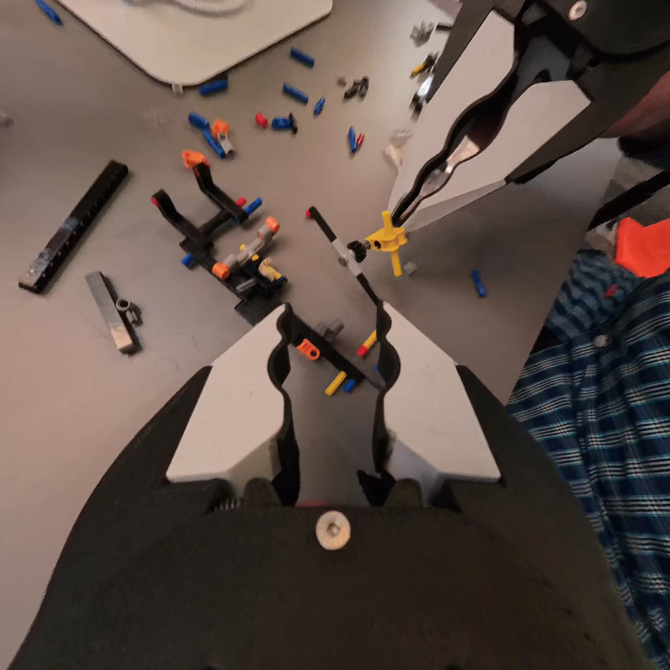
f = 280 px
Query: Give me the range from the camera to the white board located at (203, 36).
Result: 246 mm
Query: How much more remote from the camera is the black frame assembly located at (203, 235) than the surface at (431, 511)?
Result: 138 mm
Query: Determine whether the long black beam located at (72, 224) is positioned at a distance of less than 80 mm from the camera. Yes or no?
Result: No
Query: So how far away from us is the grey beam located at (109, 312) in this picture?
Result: 166 mm
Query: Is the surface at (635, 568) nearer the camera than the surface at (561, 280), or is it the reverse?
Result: The surface at (635, 568)
